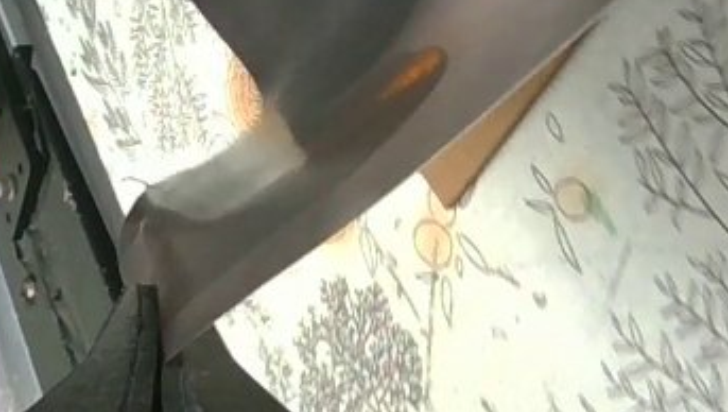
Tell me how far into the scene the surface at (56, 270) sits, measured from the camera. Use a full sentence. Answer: Looking through the camera, the surface at (56, 270) is about 43.6 cm away.
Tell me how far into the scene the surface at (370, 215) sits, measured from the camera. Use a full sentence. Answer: Looking through the camera, the surface at (370, 215) is about 24.2 cm away.
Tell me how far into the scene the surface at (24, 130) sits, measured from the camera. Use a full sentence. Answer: Looking through the camera, the surface at (24, 130) is about 43.2 cm away.
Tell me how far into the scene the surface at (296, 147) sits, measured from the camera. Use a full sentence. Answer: Looking through the camera, the surface at (296, 147) is about 25.0 cm away.
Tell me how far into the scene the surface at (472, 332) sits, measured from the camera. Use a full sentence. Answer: Looking through the camera, the surface at (472, 332) is about 21.8 cm away.
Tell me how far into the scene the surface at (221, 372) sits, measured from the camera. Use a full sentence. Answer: Looking through the camera, the surface at (221, 372) is about 10.1 cm away.
